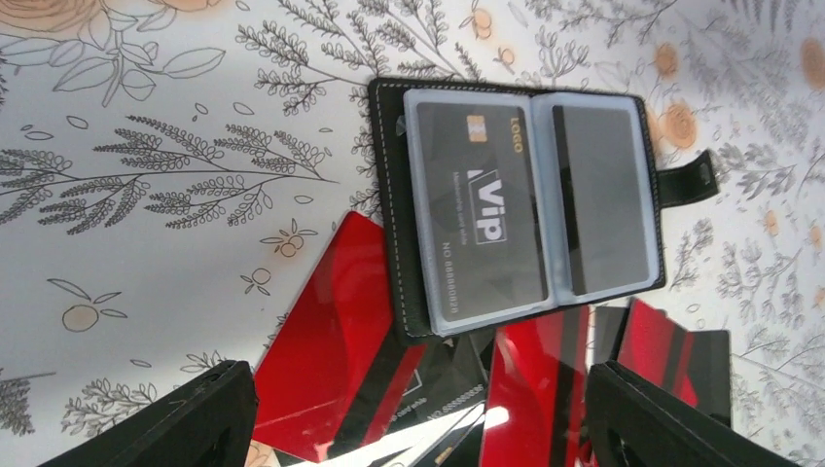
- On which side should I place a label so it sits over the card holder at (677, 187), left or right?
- Right.
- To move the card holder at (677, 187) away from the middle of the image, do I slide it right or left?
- Right.
